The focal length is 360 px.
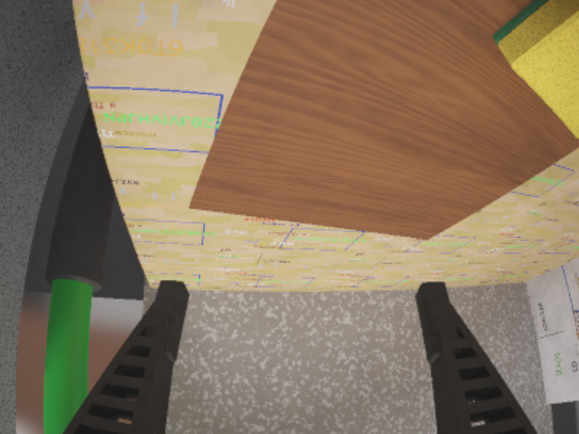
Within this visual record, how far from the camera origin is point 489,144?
0.794ft

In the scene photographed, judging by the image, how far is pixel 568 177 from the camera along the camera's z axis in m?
0.292

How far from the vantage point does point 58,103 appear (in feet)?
1.934

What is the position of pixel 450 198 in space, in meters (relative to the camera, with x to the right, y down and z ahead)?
(0.156, -0.019, 0.321)

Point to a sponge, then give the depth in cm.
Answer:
[578,50], 12.2 cm

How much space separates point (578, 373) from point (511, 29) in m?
0.814

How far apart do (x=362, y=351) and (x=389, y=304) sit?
0.110m

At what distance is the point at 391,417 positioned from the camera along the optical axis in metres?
0.539

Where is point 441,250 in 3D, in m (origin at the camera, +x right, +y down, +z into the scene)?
(0.212, 0.046, 0.463)

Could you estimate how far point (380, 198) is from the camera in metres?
0.313

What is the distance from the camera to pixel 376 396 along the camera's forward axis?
551mm

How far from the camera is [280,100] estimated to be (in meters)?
0.198

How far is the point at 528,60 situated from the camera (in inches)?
5.27
